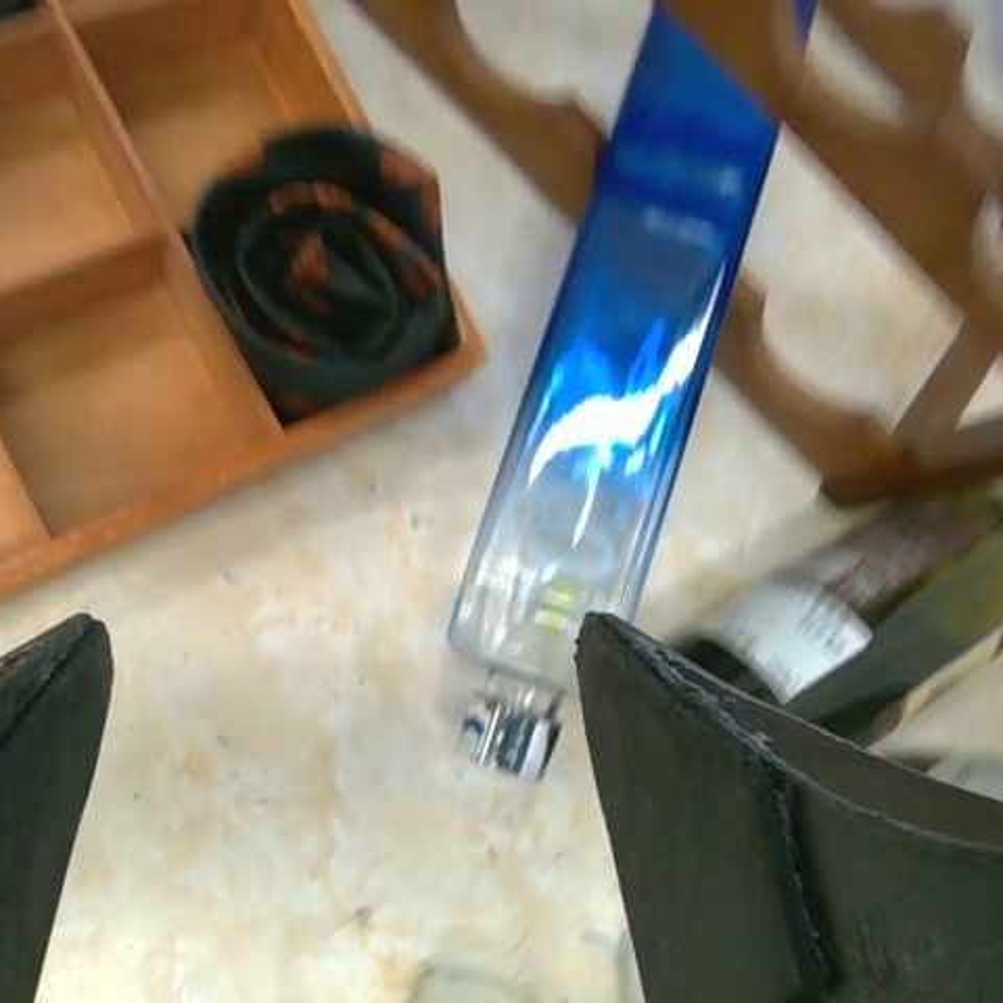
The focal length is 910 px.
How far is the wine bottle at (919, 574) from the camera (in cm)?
35.3
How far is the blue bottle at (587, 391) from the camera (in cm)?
32.5
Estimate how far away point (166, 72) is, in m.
0.365
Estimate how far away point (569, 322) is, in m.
0.330
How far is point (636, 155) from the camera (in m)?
0.339
